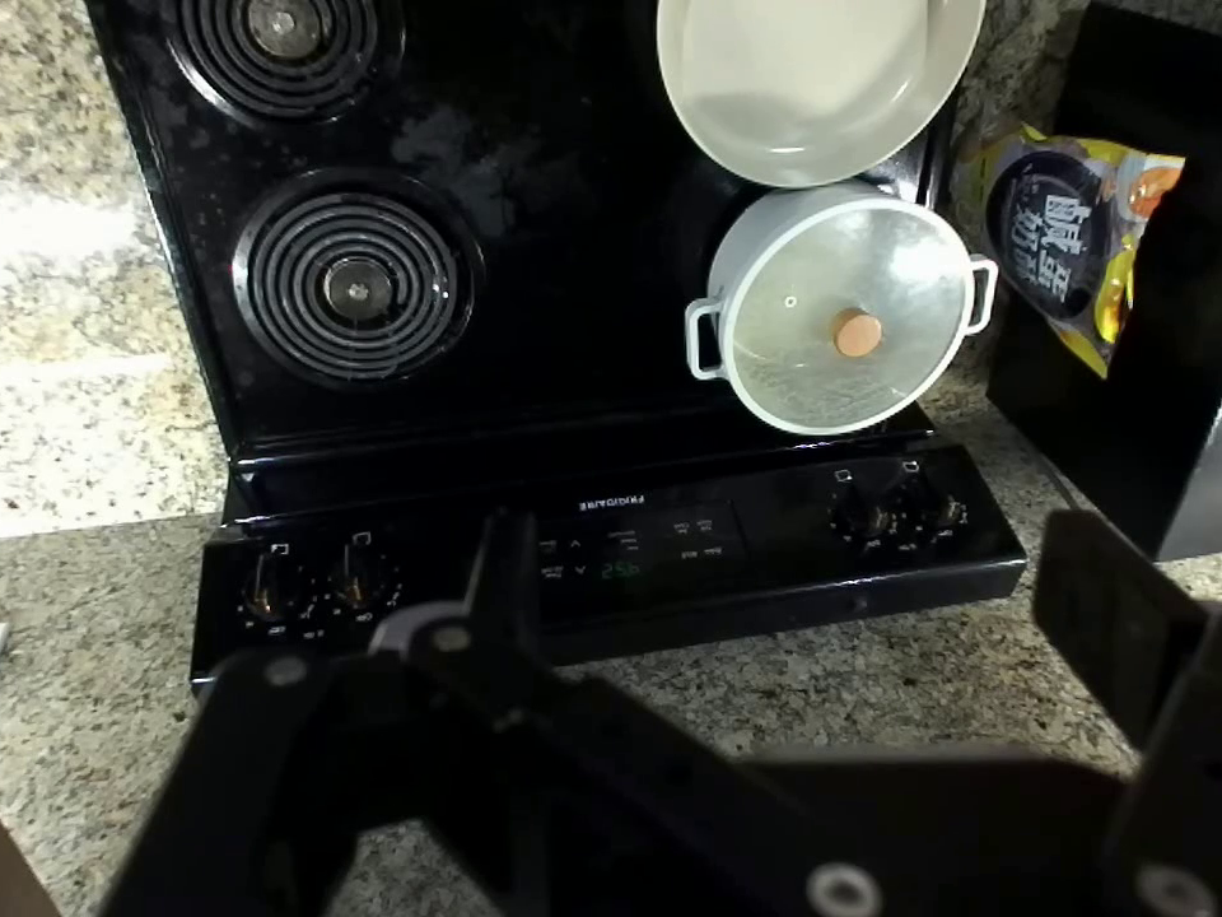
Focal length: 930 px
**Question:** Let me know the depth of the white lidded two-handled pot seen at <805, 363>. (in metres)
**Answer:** 0.88m.

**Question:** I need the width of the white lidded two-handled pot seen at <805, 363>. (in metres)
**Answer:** 0.24m.

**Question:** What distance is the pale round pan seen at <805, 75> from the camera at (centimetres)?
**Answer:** 82cm.

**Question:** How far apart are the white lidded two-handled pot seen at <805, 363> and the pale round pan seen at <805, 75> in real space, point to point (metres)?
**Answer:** 0.25m.

